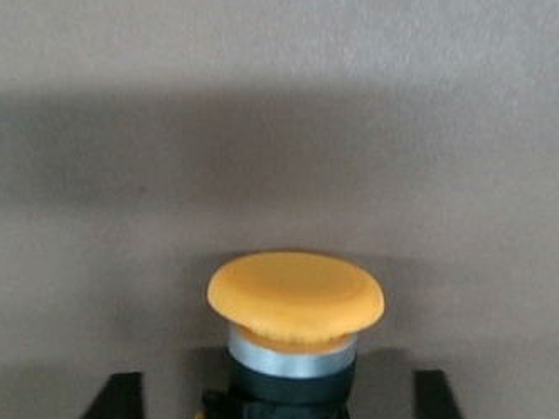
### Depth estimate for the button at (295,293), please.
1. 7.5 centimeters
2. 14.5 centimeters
2

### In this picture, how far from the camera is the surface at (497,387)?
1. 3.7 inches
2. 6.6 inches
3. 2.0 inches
2

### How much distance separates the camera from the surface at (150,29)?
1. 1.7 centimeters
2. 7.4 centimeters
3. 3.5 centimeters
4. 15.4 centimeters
4

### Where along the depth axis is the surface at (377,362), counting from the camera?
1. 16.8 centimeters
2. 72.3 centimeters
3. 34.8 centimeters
1

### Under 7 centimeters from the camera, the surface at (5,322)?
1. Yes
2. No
2

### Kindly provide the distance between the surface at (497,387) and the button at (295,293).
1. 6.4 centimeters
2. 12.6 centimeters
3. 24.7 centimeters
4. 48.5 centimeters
1

